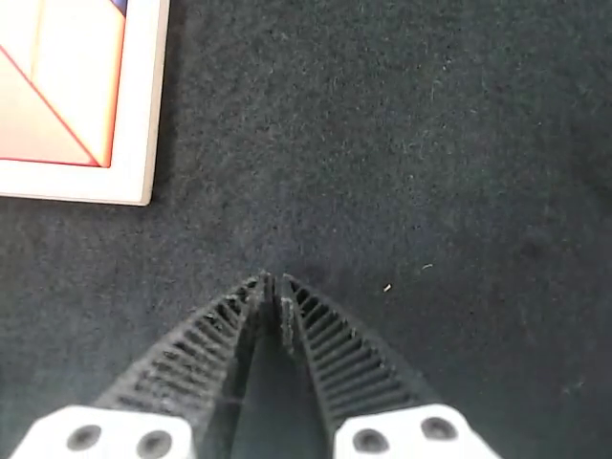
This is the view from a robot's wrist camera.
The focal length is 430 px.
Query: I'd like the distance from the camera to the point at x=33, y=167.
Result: 0.140 metres.
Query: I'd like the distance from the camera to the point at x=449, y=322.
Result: 0.138 metres.
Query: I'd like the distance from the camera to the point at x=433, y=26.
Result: 0.147 metres.
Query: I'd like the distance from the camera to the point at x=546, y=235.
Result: 0.141 metres.
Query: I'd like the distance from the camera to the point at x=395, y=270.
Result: 0.140 metres.
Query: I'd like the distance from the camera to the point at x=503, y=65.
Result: 0.146 metres.
